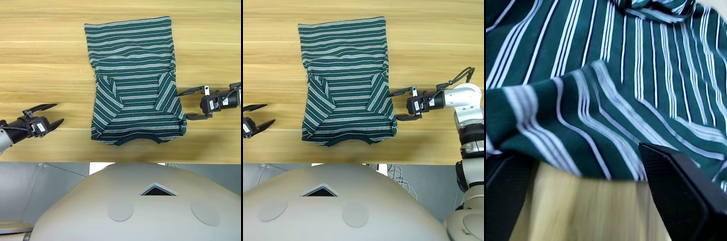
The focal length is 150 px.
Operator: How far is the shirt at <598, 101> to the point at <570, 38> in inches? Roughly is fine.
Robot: Best guess: 3 in.
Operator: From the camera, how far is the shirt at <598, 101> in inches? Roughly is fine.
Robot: 5 in or so.
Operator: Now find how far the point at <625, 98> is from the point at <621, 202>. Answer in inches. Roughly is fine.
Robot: 3 in or so.
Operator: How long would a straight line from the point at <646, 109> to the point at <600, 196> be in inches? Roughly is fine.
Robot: My estimate is 3 in.
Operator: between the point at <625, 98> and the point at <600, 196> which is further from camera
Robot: I'd go with the point at <625, 98>.
